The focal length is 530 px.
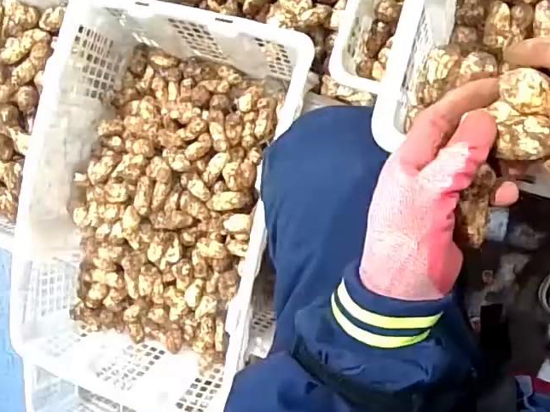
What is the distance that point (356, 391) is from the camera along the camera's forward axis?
0.293 metres

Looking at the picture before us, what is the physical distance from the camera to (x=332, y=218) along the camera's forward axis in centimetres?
39.4

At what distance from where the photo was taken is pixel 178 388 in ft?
2.170

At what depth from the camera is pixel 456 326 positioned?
446 millimetres

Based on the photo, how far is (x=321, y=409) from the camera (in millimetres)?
286

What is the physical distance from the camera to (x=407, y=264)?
283 millimetres

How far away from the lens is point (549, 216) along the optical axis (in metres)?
0.783

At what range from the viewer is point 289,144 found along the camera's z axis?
1.422ft
